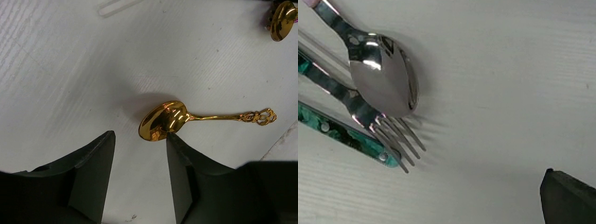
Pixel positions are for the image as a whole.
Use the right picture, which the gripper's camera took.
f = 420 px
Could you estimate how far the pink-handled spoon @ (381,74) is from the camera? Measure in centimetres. 26.0 centimetres
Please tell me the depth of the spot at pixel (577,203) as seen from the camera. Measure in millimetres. 116 millimetres
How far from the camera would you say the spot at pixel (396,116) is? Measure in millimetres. 266 millimetres
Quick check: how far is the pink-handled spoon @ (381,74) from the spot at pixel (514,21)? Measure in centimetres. 9.0 centimetres
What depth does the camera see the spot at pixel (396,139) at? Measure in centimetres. 29.1 centimetres
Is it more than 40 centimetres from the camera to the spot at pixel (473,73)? no
